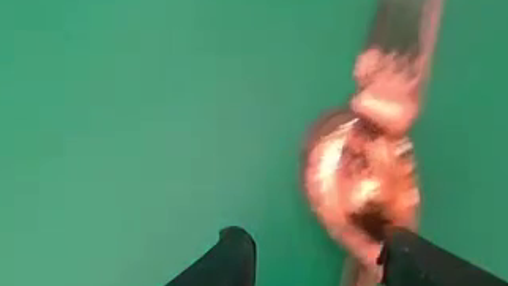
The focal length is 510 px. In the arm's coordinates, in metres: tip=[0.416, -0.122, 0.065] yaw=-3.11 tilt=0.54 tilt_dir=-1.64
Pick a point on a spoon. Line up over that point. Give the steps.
Spoon: pixel (362, 179)
Going straight down, the gripper lands at: (289, 260)
Gap right in the picture ≈ 0.023 m
Gap up in the picture ≈ 0.026 m
Picture right, in the arm's axes = (cos(yaw), sin(yaw)) = (cos(-3.11), sin(-3.11)) = (-1.000, -0.032)
Picture up, in the arm's axes = (-sin(yaw), cos(yaw)) = (0.032, -1.000)
Move = gap right · picture right + gap up · picture up = 0.023 · (-1.000, -0.032) + 0.026 · (0.032, -1.000) = (-0.022, -0.027) m
New position = tip + move = (0.416, -0.122) + (-0.022, -0.027) = (0.394, -0.149) m
Length of the move = √((-0.022)² + (-0.027)²) = 0.035 m
Lined up already (within 0.02 m)? 0.035 ≥ 0.02, so no
